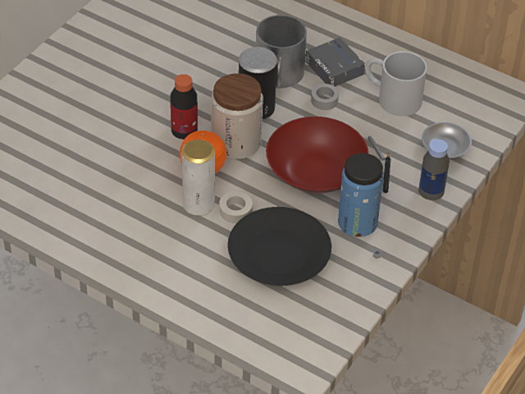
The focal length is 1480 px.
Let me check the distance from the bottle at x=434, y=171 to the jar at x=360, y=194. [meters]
0.16 meters
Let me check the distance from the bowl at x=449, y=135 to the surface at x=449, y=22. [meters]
0.38 meters
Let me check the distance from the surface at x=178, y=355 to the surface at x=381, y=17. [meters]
0.88 meters
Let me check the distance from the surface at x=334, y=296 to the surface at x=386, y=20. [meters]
0.83 meters
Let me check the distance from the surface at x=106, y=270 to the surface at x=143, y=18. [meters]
0.62 meters
